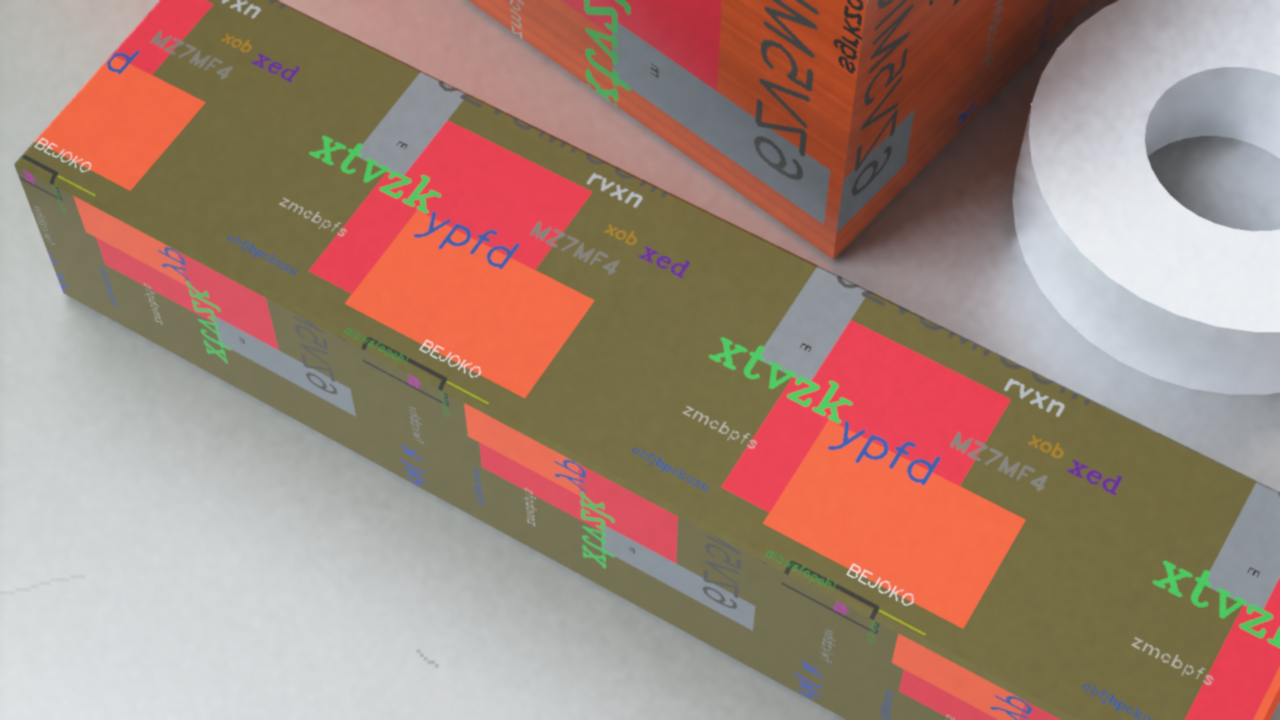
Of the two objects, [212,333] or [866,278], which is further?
[866,278]

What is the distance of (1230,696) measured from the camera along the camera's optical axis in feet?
1.028

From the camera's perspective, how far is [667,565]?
1.123 ft

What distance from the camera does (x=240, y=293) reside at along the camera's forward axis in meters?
0.349

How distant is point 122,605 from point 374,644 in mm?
39

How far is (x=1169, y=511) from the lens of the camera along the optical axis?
327 mm

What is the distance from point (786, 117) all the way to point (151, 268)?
0.099 metres

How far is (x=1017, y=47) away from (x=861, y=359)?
0.287 feet

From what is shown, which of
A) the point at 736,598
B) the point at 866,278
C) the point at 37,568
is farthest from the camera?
the point at 866,278

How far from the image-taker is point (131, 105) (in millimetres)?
362

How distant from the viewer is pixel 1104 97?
1.266ft

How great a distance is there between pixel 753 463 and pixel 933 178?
0.089m

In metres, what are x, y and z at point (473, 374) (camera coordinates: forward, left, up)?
(0.338, 0.023, -0.002)

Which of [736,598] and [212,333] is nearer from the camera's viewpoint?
[736,598]

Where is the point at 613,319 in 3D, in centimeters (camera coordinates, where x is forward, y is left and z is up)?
(34.3, 0.4, 0.6)

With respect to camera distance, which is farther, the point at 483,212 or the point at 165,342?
the point at 165,342

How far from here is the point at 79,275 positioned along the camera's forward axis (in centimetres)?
37.8

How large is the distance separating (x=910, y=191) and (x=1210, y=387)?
59 millimetres

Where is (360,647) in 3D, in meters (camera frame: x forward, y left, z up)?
(0.357, 0.042, -0.043)

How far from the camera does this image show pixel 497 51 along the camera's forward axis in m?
0.414

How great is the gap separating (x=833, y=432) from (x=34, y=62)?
16.5 centimetres

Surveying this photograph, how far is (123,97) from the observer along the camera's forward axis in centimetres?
36.2

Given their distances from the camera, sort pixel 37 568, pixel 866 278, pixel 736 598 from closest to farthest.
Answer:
1. pixel 736 598
2. pixel 37 568
3. pixel 866 278
